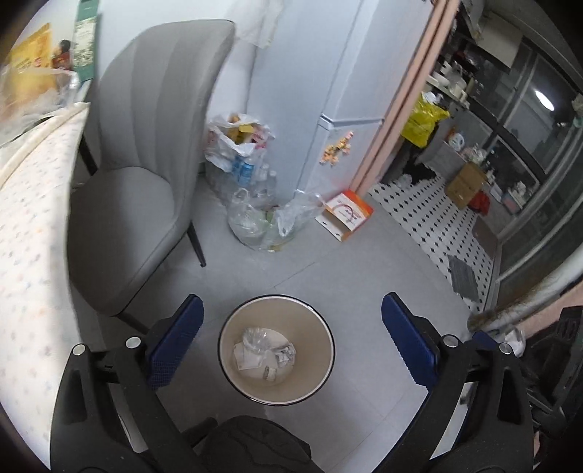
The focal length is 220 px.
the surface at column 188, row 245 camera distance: 37.5 inches.
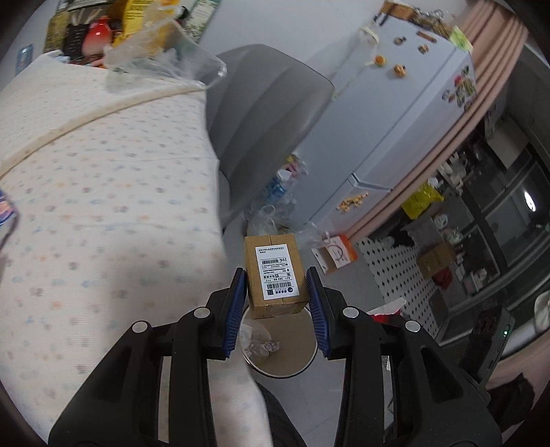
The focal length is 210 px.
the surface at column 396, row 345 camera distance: 2.4 inches.
